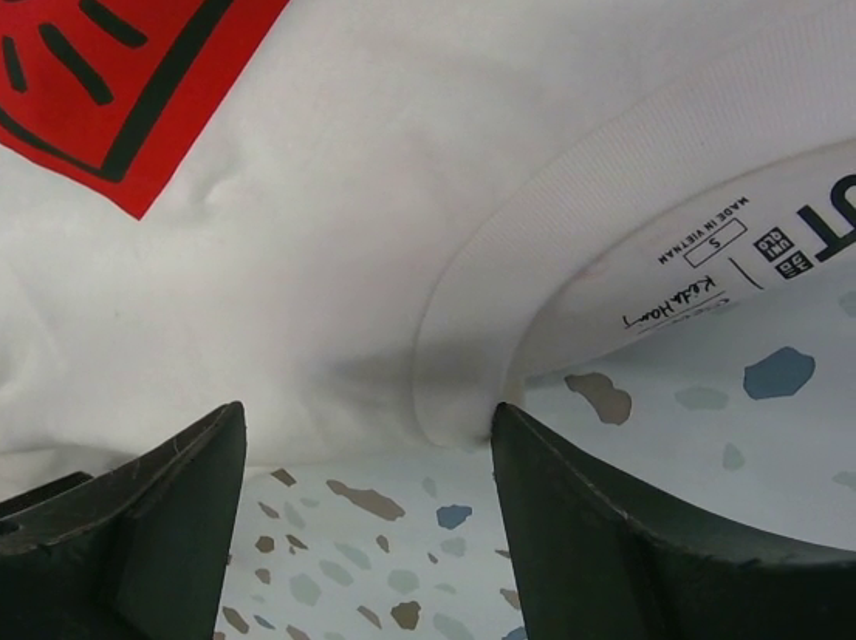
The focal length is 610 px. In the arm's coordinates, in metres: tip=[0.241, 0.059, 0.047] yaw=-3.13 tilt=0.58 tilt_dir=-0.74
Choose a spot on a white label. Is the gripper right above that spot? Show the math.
White label: pixel (771, 226)
Spot straight below the gripper: (427, 346)
Gap right in the picture ≈ 0.077 m
Gap up in the picture ≈ 0.048 m
Picture right, in the arm's axes = (cos(yaw), sin(yaw)) = (cos(-3.13), sin(-3.13)) = (-1.000, -0.012)
Picture up, in the arm's axes = (-sin(yaw), cos(yaw)) = (0.012, -1.000)
Move = gap right × picture right + gap up × picture up = 0.077 × (-1.000, -0.012) + 0.048 × (0.012, -1.000) = (-0.076, -0.049) m
New position = tip + move = (0.241, 0.059) + (-0.076, -0.049) = (0.165, 0.010) m
Distance to move = √((-0.076)² + (-0.049)²) = 0.090 m
Lined up (within 0.02 m)? 0.090 ≥ 0.02, so no
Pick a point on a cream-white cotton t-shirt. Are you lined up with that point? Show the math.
Cream-white cotton t-shirt: pixel (428, 206)
Spot straight below the gripper: (427, 346)
Gap right in the picture ≈ -0.001 m
Gap up in the picture ≈ 0.043 m
Picture right, in the arm's axes = (cos(yaw), sin(yaw)) = (cos(-3.13), sin(-3.13)) = (-1.000, -0.012)
Picture up, in the arm's axes = (-sin(yaw), cos(yaw)) = (0.012, -1.000)
Move = gap right × picture right + gap up × picture up = -0.001 × (-1.000, -0.012) + 0.043 × (0.012, -1.000) = (0.002, -0.043) m
New position = tip + move = (0.241, 0.059) + (0.002, -0.043) = (0.243, 0.016) m
Distance to move = √(0.002² + (-0.043)²) = 0.043 m
Lined up (within 0.02 m)? 0.043 ≥ 0.02, so no
